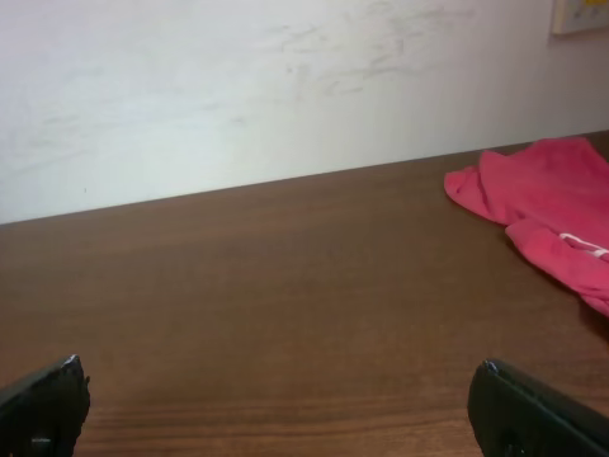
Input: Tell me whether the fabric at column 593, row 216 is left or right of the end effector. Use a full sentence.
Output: Relative to my fingers, the fabric at column 593, row 216 is on my right.
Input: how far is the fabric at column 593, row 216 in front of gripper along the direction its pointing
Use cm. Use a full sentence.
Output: The forward offset of the fabric at column 593, row 216 from the gripper's fingertips along the gripper's pointing direction is 29.5 centimetres.
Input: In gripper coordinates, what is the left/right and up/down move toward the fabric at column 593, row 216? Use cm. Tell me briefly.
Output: You'd move 30.3 centimetres right and 8.4 centimetres down.
